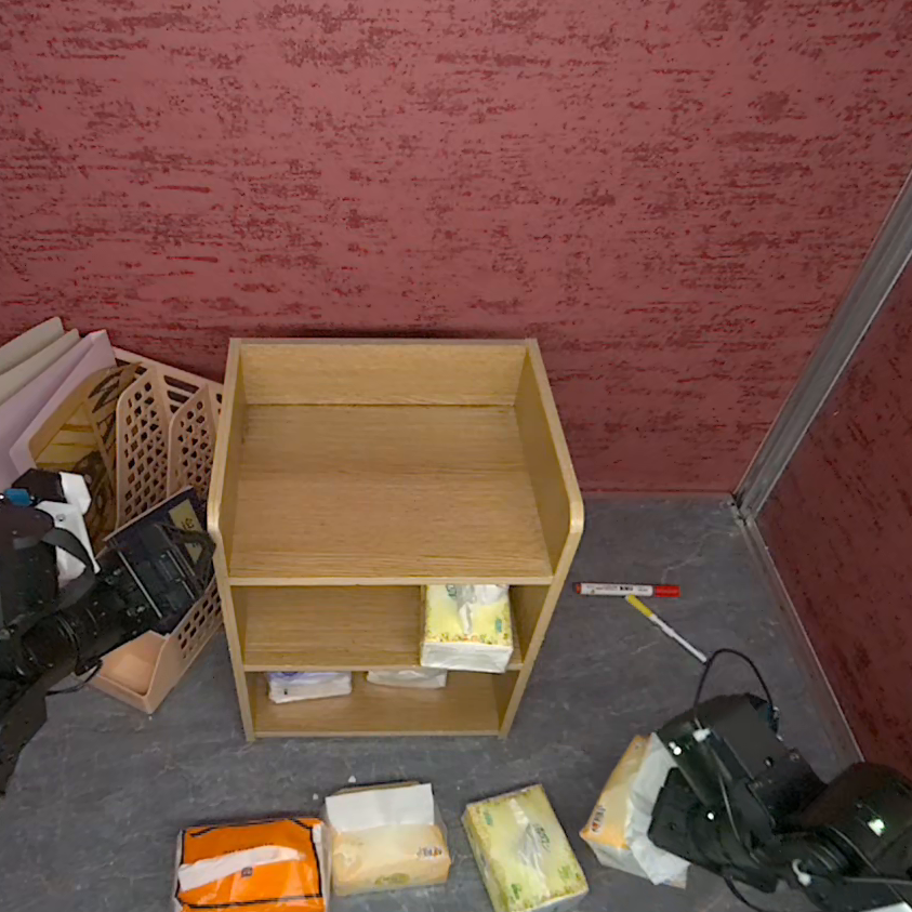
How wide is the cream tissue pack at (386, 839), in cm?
12.8
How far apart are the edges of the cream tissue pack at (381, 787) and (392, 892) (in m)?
0.108
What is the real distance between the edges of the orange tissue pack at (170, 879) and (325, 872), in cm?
15.6
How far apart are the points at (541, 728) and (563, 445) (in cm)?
41.3
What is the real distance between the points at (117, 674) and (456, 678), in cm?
43.8
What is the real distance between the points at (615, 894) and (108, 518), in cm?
77.3
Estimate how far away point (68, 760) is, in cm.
95.1
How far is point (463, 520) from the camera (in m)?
0.768
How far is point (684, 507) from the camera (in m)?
1.223
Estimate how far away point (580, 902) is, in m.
0.840
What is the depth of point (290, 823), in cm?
83.0
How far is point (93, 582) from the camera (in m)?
0.582
